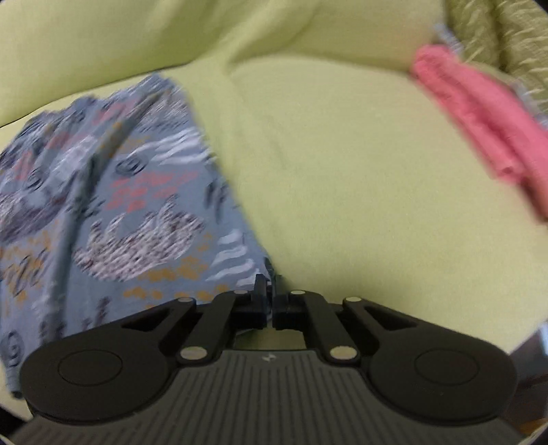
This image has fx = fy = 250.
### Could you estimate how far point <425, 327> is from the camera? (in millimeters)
Approx. 64 mm

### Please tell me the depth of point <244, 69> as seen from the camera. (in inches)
Approx. 13.5 in

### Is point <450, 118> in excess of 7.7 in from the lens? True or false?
True

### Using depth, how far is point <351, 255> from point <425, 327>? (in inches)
Approx. 3.2 in

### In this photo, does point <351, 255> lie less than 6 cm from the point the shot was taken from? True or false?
False

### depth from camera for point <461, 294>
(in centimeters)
Approx. 12.8 cm

